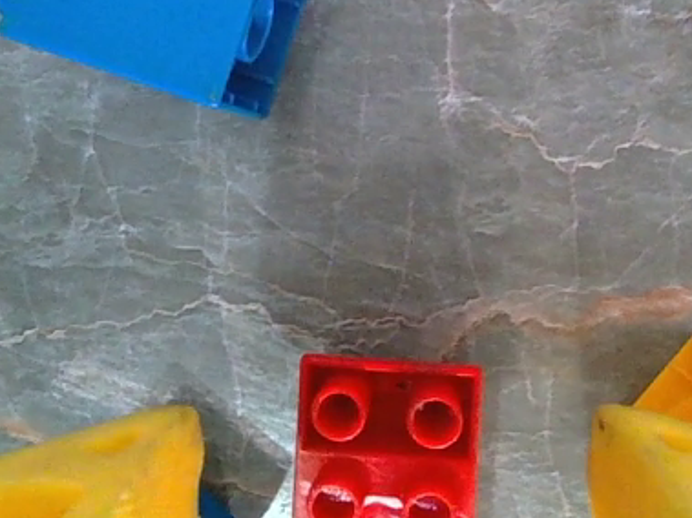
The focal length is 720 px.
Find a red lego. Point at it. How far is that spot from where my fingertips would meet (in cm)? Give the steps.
Where the fingertips would meet: pixel (397, 441), depth ≈ 9.3 cm
Red lego: pixel (389, 429), depth ≈ 12.0 cm
Forward = object depth - fingertip depth = 12.0 - 9.3 = 2.7 cm
Right of the fingertips ≈ -0.1 cm
Down from the fingertips ≈ 0.8 cm
Total distance = √(forward² + right² + down²) = √(2.7² + (-0.1)² + 0.8²) = 2.8 cm
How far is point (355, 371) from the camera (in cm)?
12.0
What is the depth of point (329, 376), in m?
0.120
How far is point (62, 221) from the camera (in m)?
0.145
